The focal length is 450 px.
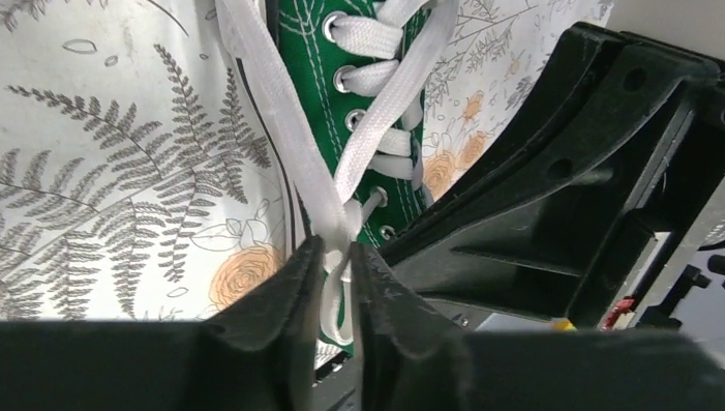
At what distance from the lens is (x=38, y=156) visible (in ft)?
0.436

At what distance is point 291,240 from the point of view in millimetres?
220

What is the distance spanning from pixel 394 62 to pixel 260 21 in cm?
4.6

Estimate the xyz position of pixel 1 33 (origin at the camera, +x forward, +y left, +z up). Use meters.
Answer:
(0.113, 0.097, 0.046)

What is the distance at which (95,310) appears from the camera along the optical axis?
17.0cm

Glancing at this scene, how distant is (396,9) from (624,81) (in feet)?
0.244

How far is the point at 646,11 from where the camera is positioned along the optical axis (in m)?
0.160

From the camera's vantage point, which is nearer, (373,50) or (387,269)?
(387,269)

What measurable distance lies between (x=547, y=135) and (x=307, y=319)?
111mm

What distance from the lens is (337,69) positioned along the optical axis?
0.473 feet

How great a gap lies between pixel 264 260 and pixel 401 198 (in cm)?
8.7

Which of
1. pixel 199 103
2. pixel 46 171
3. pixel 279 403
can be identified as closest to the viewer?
pixel 279 403

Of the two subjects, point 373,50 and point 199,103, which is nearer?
point 373,50

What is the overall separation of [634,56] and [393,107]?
74mm

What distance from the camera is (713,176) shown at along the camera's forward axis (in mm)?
139

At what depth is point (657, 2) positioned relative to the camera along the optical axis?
156 millimetres

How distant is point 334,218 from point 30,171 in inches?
3.77

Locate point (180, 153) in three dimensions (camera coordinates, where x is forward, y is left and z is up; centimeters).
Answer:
(16.6, 6.9, 2.0)

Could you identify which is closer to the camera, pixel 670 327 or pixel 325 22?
pixel 325 22

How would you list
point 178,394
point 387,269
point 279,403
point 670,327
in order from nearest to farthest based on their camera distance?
point 178,394 < point 279,403 < point 387,269 < point 670,327

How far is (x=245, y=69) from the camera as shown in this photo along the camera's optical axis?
0.159 m

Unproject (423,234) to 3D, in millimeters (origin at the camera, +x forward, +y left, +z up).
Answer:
(163, -22, -10)

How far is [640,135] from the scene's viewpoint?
0.141m
